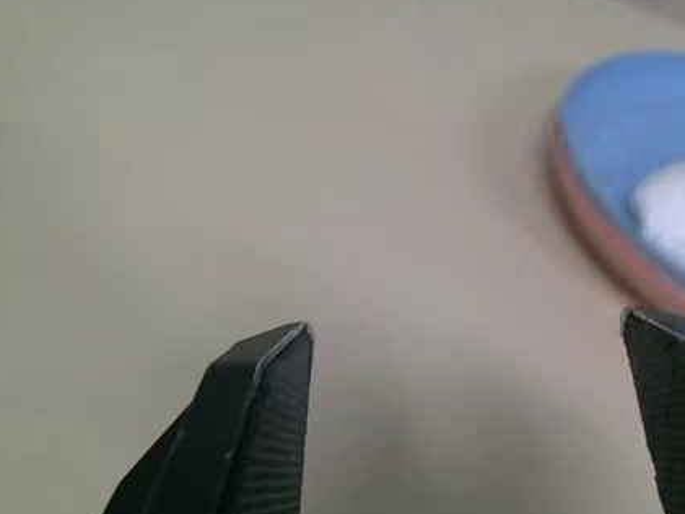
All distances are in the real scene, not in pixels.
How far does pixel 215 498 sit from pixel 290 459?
0.070 feet

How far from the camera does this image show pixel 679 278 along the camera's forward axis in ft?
0.700

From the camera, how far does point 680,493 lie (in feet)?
0.246

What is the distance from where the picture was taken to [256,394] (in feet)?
0.239

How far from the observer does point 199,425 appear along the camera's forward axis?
69mm

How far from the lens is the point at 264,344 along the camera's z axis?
86 mm

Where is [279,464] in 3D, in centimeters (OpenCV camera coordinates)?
(-0.7, 2.5, 7.5)

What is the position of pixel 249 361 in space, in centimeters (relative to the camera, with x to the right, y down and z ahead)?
(-1.1, 1.3, 7.7)

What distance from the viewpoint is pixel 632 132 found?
29.9 centimetres

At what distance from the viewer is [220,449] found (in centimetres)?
6.5

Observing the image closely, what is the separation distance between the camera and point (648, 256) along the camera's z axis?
0.219 metres

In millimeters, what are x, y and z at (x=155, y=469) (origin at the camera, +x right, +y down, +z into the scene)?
(-19, 21, 65)

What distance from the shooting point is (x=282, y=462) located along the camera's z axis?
0.253 feet
